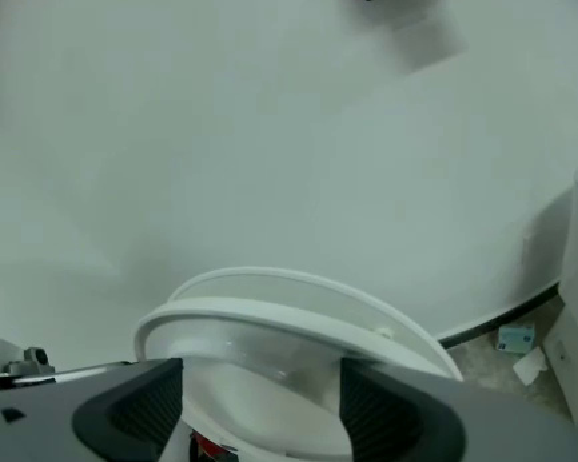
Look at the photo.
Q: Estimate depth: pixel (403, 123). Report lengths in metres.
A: 0.336m
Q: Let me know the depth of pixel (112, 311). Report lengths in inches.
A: 20.5in
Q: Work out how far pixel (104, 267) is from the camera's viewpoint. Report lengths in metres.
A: 0.533m
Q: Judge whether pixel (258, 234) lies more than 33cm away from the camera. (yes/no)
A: yes
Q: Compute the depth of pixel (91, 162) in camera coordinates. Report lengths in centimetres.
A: 40.7cm
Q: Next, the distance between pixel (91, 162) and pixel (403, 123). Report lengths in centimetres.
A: 76.1cm
